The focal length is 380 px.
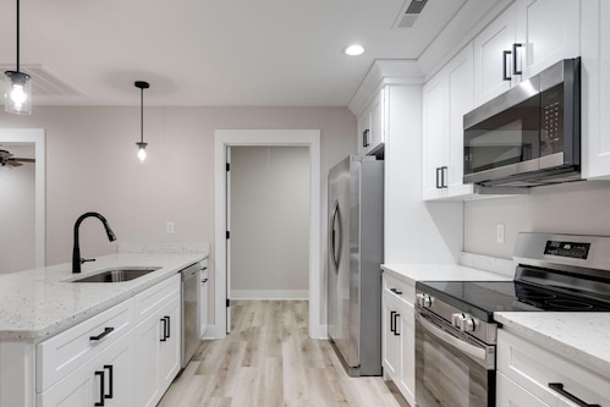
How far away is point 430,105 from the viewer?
2872mm

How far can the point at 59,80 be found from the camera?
3129 mm

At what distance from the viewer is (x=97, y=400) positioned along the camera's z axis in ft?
4.79

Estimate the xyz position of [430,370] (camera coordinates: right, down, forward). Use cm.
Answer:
(61, 82, 186)

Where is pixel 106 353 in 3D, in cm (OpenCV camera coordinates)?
(-86, 65, 156)

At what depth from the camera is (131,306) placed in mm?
1867

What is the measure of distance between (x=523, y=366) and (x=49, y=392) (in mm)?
1519

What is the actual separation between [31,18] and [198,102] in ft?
5.61

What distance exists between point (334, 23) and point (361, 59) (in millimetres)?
583

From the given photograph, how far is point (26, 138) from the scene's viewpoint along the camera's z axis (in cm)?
388

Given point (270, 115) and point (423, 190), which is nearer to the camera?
point (423, 190)

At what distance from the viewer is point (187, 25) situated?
2386 millimetres

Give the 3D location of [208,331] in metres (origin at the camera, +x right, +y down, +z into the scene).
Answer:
(-1.00, 1.33, 3.83)

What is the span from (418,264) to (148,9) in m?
2.45

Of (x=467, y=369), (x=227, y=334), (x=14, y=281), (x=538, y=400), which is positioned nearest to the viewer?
(x=538, y=400)

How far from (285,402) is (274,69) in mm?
2466

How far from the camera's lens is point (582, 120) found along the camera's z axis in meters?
1.46

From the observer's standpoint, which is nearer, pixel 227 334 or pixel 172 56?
pixel 172 56

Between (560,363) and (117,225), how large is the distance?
12.9 ft

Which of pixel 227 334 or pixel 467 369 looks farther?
pixel 227 334

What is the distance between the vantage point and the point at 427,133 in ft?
9.59

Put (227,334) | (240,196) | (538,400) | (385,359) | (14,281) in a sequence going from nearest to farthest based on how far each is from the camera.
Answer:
(538,400) < (14,281) < (385,359) < (227,334) < (240,196)

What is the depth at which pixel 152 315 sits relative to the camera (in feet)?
7.18
